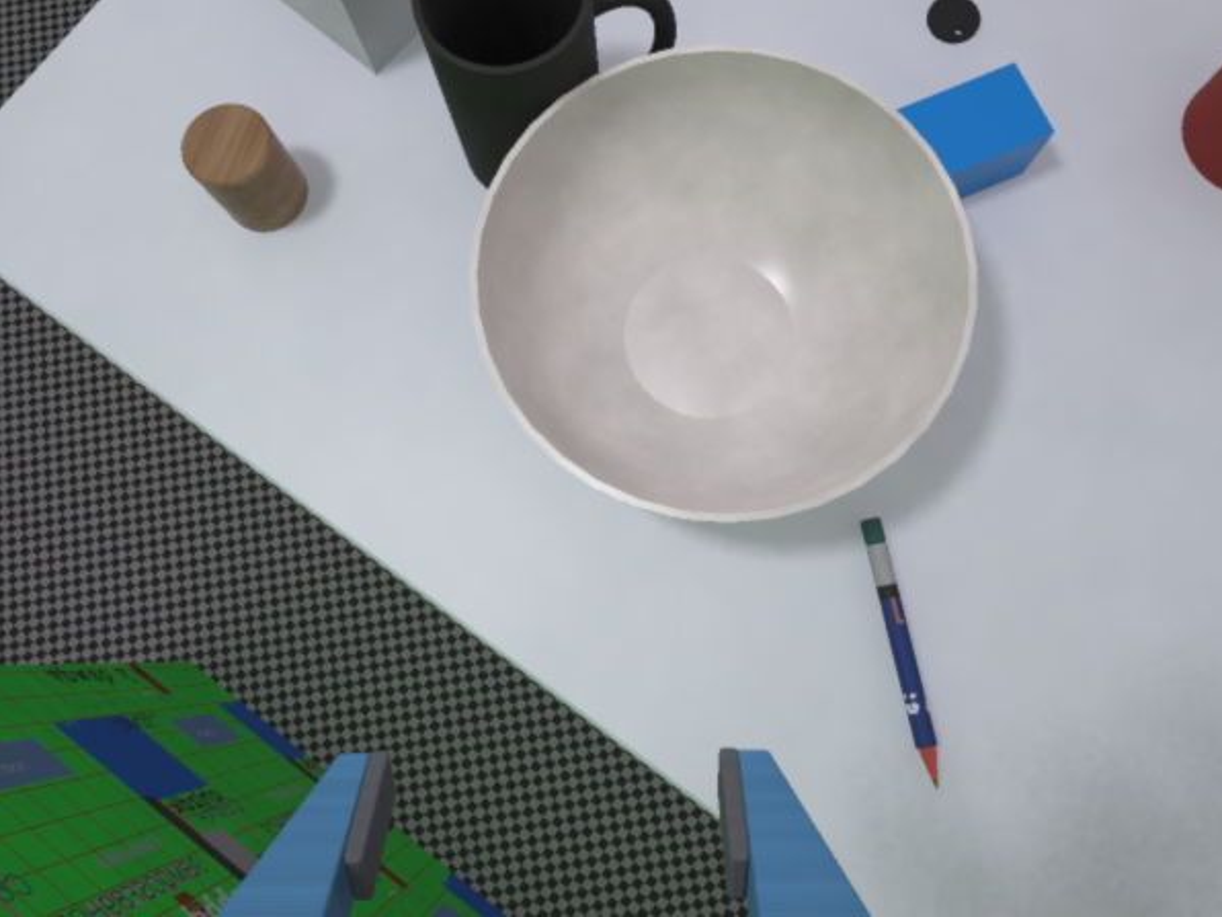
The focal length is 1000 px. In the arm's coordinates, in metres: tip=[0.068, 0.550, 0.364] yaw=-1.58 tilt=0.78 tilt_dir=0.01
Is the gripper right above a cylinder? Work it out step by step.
Cylinder: pixel (245, 167)
Going straight down, the gripper lands at: (623, 686)
Error right in the picture: about -0.165 m
Error up in the picture: about 0.224 m
Picture right, in the arm's axes = (cos(yaw), sin(yaw)) = (cos(-1.58), sin(-1.58)) = (-0.009, -1.000)
Picture up, in the arm's axes = (-sin(yaw), cos(yaw)) = (1.000, -0.009)
Move = error right * picture right + error up * picture up = -0.165 * (-0.009, -1.000) + 0.224 * (1.000, -0.009) = (0.225, 0.163) m
Target = tip + move = (0.068, 0.550) + (0.225, 0.163) = (0.293, 0.713) m
Length of the move = sqrt(0.225^2 + 0.163^2) = 0.278 m
Lined up (within 0.02 m)? 0.278 >= 0.02, so no
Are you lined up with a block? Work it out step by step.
Block: pixel (983, 128)
Going straight down, the gripper lands at: (623, 686)
Error right in the picture: about 0.164 m
Error up in the picture: about 0.243 m
Picture right, in the arm's axes = (cos(yaw), sin(yaw)) = (cos(-1.58), sin(-1.58)) = (-0.009, -1.000)
Picture up, in the arm's axes = (-sin(yaw), cos(yaw)) = (1.000, -0.009)
Move = error right * picture right + error up * picture up = 0.164 * (-0.009, -1.000) + 0.243 * (1.000, -0.009) = (0.242, -0.166) m
Target = tip + move = (0.068, 0.550) + (0.242, -0.166) = (0.310, 0.384) m
Length of the move = sqrt(0.242^2 + (-0.166)^2) = 0.293 m
Lined up (within 0.02 m)? 0.293 >= 0.02, so no
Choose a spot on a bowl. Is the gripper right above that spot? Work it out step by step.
Bowl: pixel (722, 284)
Going straight down, the gripper lands at: (623, 686)
Error right in the picture: about 0.048 m
Error up in the picture: about 0.184 m
Picture right, in the arm's axes = (cos(yaw), sin(yaw)) = (cos(-1.58), sin(-1.58)) = (-0.009, -1.000)
Picture up, in the arm's axes = (-sin(yaw), cos(yaw)) = (1.000, -0.009)
Move = error right * picture right + error up * picture up = 0.048 * (-0.009, -1.000) + 0.184 * (1.000, -0.009) = (0.184, -0.050) m
Target = tip + move = (0.068, 0.550) + (0.184, -0.050) = (0.252, 0.500) m
Length of the move = sqrt(0.184^2 + (-0.050)^2) = 0.191 m
Lined up (within 0.02 m)? 0.191 >= 0.02, so no
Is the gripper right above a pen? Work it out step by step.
Pen: pixel (901, 645)
Going straight down, the gripper lands at: (623, 686)
Error right in the picture: about 0.120 m
Error up in the picture: about 0.017 m
Picture right, in the arm's axes = (cos(yaw), sin(yaw)) = (cos(-1.58), sin(-1.58)) = (-0.009, -1.000)
Picture up, in the arm's axes = (-sin(yaw), cos(yaw)) = (1.000, -0.009)
Move = error right * picture right + error up * picture up = 0.120 * (-0.009, -1.000) + 0.017 * (1.000, -0.009) = (0.016, -0.120) m
Target = tip + move = (0.068, 0.550) + (0.016, -0.120) = (0.084, 0.430) m
Length of the move = sqrt(0.016^2 + (-0.120)^2) = 0.121 m
Lined up (within 0.02 m)? 0.121 >= 0.02, so no
